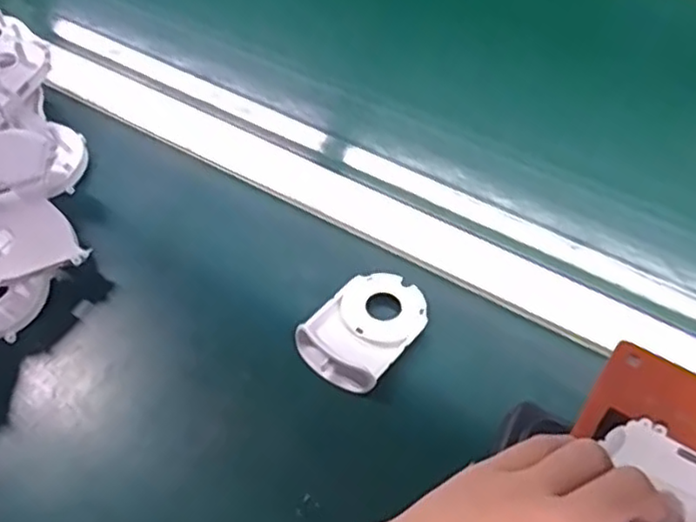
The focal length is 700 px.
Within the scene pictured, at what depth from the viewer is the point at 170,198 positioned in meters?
0.525

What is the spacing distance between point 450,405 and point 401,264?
0.104m

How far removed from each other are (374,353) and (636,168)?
0.263 metres

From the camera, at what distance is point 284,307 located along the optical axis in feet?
1.487

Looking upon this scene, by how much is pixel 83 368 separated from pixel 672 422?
0.334 meters

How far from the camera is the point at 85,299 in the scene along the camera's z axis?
1.533 ft

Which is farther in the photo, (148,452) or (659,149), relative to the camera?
(659,149)

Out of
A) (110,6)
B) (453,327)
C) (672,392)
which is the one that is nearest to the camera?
(672,392)

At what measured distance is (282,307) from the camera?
45.3cm

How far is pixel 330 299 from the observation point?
1.471 feet

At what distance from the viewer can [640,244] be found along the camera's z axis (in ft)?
1.582

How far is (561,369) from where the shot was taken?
1.385 feet

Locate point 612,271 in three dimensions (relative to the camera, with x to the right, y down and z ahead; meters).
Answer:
(0.179, 0.007, 0.471)

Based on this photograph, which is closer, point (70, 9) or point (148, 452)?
point (148, 452)

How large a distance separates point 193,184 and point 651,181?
1.128ft

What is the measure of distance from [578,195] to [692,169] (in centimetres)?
9.4

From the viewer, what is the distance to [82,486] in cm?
39.2

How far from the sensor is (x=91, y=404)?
0.417 metres

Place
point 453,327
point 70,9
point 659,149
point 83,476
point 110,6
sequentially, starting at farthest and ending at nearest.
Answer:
point 70,9
point 110,6
point 659,149
point 453,327
point 83,476

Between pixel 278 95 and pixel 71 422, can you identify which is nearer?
pixel 71 422

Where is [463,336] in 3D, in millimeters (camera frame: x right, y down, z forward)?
(72, 47, 433)

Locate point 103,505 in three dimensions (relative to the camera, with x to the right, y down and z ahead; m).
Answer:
(-0.137, 0.136, 0.389)

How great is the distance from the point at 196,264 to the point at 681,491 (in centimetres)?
32.7
